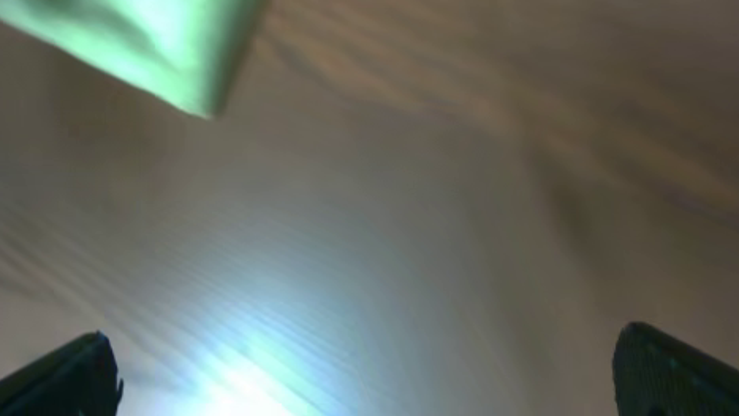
the spot at pixel (117, 18) observed depth (inches): 11.1
the spot at pixel (589, 255) depth from viewpoint (inches): 9.4
depth of the spot at pixel (698, 393) (inches): 2.9
the spot at pixel (239, 274) distance from the spot at pixel (589, 255) (inches): 6.9
